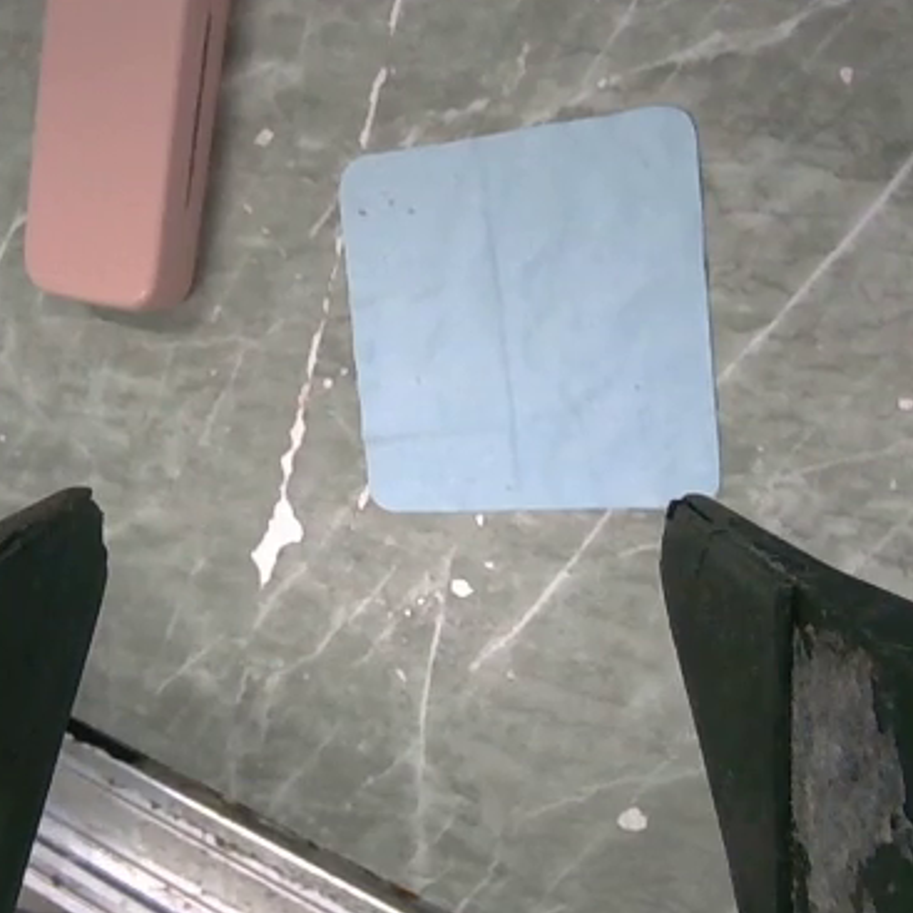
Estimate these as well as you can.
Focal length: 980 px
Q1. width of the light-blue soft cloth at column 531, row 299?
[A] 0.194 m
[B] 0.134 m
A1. B

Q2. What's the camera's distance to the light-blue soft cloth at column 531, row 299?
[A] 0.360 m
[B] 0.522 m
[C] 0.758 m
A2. A

